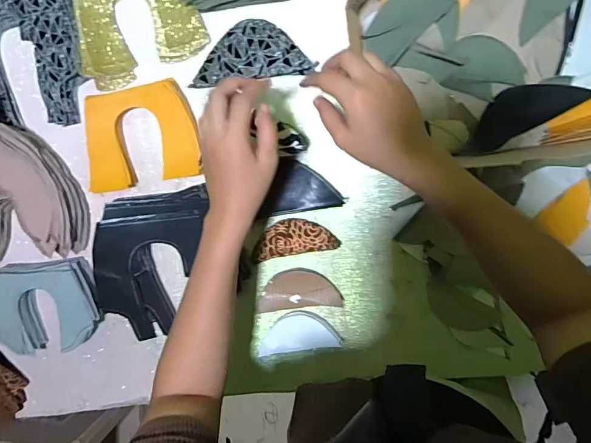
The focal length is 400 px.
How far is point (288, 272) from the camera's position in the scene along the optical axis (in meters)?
0.549

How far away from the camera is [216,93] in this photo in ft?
1.169

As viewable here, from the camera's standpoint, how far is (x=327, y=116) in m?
0.365

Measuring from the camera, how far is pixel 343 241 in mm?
541

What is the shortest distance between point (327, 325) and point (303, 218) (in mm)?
150

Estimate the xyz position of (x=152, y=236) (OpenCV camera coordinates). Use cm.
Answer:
(-19.1, 2.0, 53.5)

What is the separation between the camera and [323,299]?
543mm

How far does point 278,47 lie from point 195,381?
0.394 meters

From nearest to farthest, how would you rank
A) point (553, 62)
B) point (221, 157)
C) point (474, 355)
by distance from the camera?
point (221, 157) < point (553, 62) < point (474, 355)

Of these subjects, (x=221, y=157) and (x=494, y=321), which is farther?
(x=494, y=321)

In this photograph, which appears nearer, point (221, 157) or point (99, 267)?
point (221, 157)

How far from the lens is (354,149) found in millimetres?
348

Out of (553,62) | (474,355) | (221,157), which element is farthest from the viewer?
(474,355)

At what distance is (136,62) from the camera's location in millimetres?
533

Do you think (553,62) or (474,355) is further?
(474,355)

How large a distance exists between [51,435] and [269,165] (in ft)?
3.684

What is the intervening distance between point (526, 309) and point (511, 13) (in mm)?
364

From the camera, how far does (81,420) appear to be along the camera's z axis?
1121 mm

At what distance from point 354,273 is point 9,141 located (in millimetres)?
475

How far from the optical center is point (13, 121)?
0.541 m

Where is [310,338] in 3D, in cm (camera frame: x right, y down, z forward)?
(2.0, 15.9, 54.0)

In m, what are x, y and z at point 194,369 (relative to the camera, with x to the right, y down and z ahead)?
(-0.096, 0.140, 0.378)
